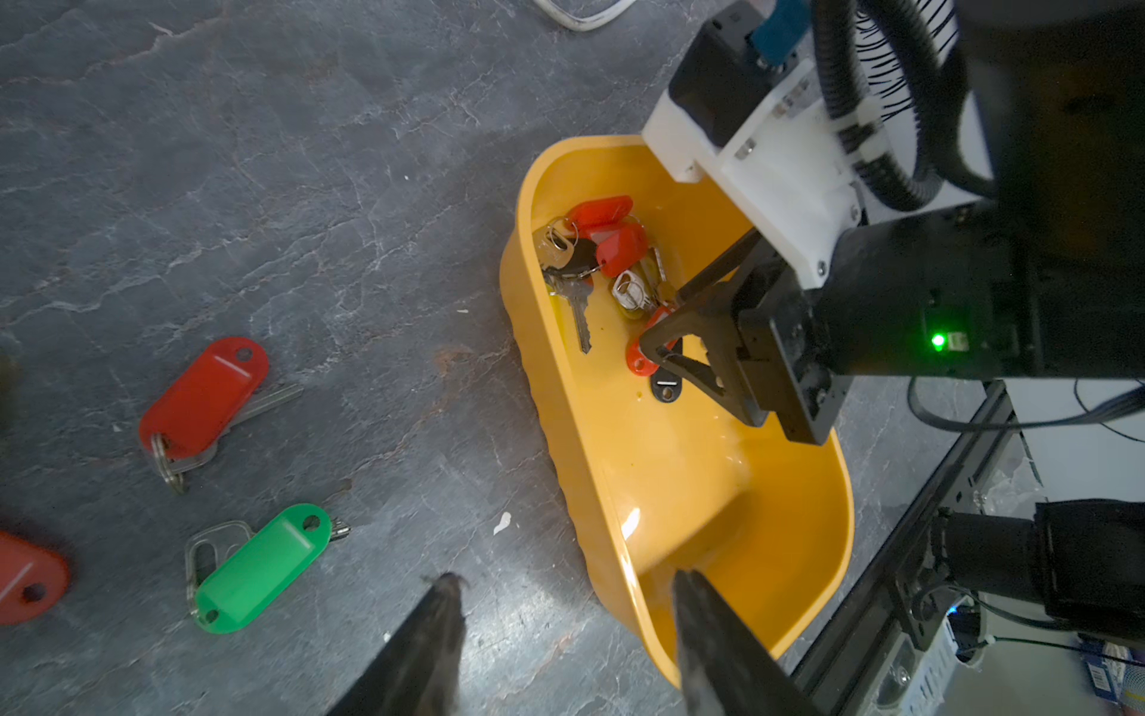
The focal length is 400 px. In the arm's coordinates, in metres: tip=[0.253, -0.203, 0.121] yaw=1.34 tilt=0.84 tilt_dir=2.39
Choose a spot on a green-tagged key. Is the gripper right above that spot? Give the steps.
Green-tagged key: pixel (252, 577)
Where the gripper would land: (455, 525)
Error right in the image ≈ -0.076 m
Error up in the image ≈ -0.012 m
Image right, in the arm's axes = (cos(yaw), sin(yaw)) = (cos(1.34), sin(1.34)) = (0.229, 0.973)
Image up, in the arm's axes = (-sin(yaw), cos(yaw)) = (-0.973, 0.229)
Move = error right · image right + error up · image up = -0.076 · (0.229, 0.973) + (-0.012) · (-0.973, 0.229) = (-0.006, -0.077) m
Goal = tip + move = (0.253, -0.203) + (-0.006, -0.077) = (0.247, -0.280) m
Distance to move = √((-0.006)² + (-0.077)²) = 0.077 m
Lined up (within 0.02 m)? 0.077 ≥ 0.02, so no
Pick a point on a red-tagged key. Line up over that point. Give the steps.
Red-tagged key: pixel (188, 416)
Where the gripper would land: (455, 525)
Error right in the image ≈ -0.104 m
Error up in the image ≈ 0.044 m
Image right, in the arm's axes = (cos(yaw), sin(yaw)) = (cos(1.34), sin(1.34)) = (0.229, 0.973)
Image up, in the arm's axes = (-sin(yaw), cos(yaw)) = (-0.973, 0.229)
Move = error right · image right + error up · image up = -0.104 · (0.229, 0.973) + 0.044 · (-0.973, 0.229) = (-0.067, -0.091) m
Goal = tip + move = (0.253, -0.203) + (-0.067, -0.091) = (0.186, -0.294) m
Distance to move = √((-0.067)² + (-0.091)²) = 0.113 m
Lined up already (within 0.02 m)? 0.113 ≥ 0.02, so no
